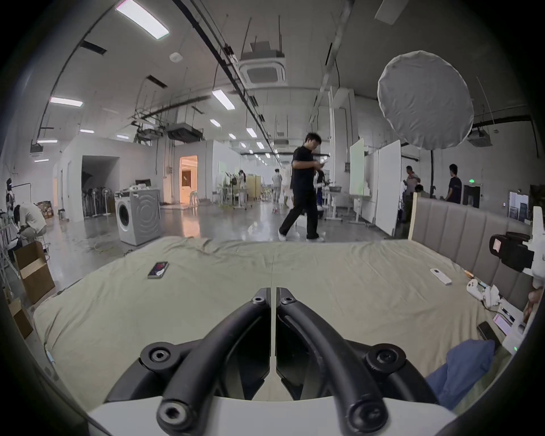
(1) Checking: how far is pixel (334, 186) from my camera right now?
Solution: 3.95 m
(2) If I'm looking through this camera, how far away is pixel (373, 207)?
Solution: 3.30 m
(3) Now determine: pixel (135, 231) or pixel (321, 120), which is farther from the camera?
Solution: pixel (321, 120)
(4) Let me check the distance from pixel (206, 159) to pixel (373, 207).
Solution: 6.64 m
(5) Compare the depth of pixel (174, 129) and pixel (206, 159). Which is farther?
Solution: pixel (206, 159)
